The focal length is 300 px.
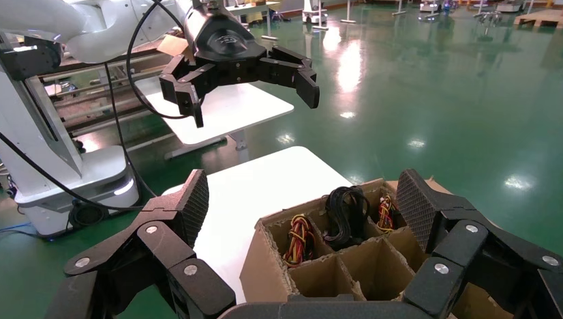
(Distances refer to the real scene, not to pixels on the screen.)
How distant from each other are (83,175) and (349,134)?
1906 millimetres

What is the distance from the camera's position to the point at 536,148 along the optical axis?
7.039 ft

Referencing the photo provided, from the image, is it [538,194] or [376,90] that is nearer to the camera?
[538,194]

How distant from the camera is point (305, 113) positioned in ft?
9.337

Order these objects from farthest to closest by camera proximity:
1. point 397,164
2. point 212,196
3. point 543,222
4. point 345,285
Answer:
1. point 397,164
2. point 543,222
3. point 212,196
4. point 345,285

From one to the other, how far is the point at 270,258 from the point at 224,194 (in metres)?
0.585

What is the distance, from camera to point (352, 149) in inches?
89.90

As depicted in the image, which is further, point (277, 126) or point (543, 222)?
point (277, 126)

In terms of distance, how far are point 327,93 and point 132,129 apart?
1988mm

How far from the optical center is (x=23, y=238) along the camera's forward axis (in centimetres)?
177.4

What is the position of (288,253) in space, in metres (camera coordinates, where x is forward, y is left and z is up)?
(0.443, -0.011, -0.140)

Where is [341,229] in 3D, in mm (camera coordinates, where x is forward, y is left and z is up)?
(460, -94, -108)

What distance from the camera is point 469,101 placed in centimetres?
283.5

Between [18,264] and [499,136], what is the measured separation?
10.885 ft

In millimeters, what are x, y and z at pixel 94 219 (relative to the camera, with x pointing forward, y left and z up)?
(1797, 1141, -365)

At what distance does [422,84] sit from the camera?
324.2 centimetres

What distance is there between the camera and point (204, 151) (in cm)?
243.3

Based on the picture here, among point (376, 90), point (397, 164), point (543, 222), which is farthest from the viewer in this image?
point (376, 90)

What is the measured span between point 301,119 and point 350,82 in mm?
1033

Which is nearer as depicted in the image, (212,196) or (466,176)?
(212,196)

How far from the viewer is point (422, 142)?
2315mm

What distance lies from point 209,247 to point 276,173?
0.378 metres

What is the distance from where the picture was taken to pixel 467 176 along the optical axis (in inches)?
76.60
